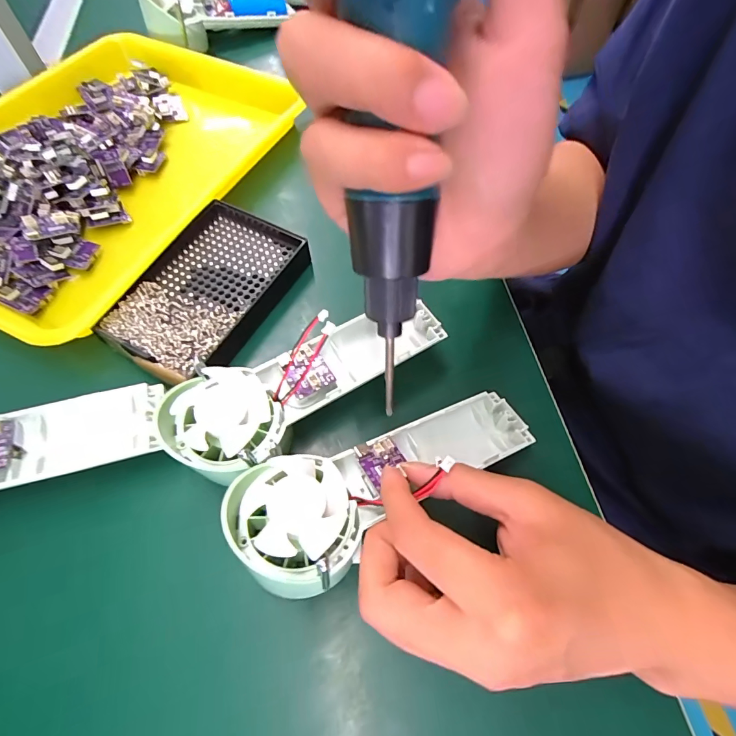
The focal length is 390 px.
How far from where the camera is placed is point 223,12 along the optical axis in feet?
1.475

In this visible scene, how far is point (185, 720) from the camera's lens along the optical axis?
192mm

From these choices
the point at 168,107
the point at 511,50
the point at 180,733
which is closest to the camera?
the point at 511,50

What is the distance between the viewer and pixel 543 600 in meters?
0.139

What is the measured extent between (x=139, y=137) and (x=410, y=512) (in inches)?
15.93

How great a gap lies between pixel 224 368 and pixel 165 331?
65 millimetres

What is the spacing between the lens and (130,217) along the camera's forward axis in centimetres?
32.8

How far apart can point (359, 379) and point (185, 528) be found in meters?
0.145

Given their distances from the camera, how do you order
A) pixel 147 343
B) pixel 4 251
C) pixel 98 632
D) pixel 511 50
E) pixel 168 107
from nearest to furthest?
pixel 511 50, pixel 98 632, pixel 147 343, pixel 4 251, pixel 168 107

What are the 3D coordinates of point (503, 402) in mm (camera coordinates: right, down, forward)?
(87, 22, 253)

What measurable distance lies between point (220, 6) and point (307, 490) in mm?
559

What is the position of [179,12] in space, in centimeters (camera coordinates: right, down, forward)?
(-19.9, -37.5, 41.5)

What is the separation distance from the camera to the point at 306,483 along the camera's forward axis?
0.191m

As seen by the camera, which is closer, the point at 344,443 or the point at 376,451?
the point at 376,451

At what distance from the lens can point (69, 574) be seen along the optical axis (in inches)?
8.95

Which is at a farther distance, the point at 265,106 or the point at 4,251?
the point at 265,106

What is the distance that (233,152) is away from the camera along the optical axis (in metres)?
0.412

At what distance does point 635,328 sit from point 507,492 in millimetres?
152

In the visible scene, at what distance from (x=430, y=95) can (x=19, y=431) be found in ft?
0.873

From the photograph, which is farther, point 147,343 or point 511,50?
point 147,343

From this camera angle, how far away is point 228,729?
18.7 centimetres

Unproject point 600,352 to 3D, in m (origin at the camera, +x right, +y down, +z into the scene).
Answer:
(0.165, -0.011, 0.280)

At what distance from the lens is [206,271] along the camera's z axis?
0.957ft
